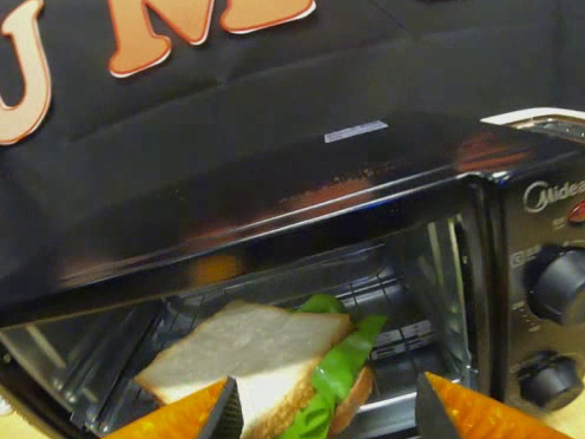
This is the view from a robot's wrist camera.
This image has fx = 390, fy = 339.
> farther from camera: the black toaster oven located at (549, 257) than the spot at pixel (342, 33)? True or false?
False.
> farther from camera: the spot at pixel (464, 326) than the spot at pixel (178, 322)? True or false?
False.
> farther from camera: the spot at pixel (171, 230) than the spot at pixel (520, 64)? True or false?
False.
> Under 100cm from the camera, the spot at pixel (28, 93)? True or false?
True.
